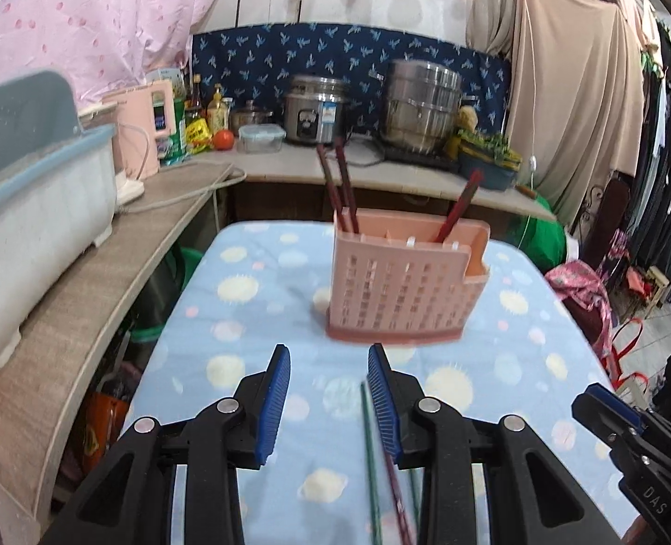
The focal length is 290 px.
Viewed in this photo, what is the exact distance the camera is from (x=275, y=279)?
1.413ft

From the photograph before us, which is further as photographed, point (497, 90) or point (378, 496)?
point (497, 90)

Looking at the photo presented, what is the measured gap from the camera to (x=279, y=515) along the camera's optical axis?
7.04 inches

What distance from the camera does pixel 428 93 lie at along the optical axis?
754 mm

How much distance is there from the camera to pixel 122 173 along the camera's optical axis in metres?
0.468

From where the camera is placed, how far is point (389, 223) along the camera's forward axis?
1.045 feet

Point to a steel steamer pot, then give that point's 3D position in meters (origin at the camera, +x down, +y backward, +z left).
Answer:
(423, 101), at (-0.548, -0.774, -0.284)

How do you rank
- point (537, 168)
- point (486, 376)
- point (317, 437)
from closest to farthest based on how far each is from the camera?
point (317, 437) → point (486, 376) → point (537, 168)

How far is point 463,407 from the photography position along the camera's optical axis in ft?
0.911

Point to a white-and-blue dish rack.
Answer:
(24, 234)

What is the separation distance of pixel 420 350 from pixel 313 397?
0.146 metres

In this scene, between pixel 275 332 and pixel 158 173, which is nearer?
pixel 275 332

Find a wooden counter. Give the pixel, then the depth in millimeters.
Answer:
(108, 272), 304 millimeters

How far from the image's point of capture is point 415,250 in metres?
0.263

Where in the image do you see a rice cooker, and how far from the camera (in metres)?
(315, 110), 0.858 metres

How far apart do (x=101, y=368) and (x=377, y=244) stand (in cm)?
59.3

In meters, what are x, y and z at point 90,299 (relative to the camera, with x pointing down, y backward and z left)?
(0.033, -0.261, 0.305)

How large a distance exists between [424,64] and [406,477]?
3.309ft

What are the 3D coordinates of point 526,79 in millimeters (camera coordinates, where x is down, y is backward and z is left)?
(-852, -835, -847)

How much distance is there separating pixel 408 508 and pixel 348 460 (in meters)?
0.077

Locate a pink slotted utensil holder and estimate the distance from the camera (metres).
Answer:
(404, 281), 0.291 metres

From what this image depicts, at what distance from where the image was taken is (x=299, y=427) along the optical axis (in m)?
0.254
